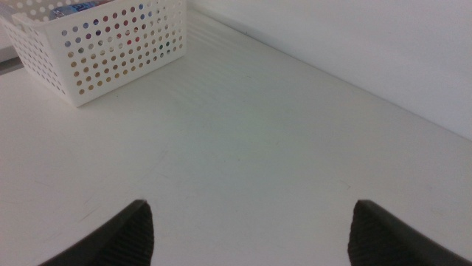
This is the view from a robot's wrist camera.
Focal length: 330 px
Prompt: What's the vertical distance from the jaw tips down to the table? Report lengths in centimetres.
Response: About 22 cm

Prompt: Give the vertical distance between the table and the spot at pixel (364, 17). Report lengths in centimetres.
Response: About 12 cm

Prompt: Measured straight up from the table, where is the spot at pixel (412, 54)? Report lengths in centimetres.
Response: About 9 cm

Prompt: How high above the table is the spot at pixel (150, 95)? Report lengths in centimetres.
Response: About 0 cm

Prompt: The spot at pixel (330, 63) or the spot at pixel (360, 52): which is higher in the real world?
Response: The spot at pixel (360, 52)

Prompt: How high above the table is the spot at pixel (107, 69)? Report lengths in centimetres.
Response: About 4 cm

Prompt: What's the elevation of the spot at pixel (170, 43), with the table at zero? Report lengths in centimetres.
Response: About 4 cm

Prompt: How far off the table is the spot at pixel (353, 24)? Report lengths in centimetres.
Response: About 10 cm

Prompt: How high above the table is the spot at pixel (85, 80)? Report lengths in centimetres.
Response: About 4 cm

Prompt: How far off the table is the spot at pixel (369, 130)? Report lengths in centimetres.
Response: About 0 cm

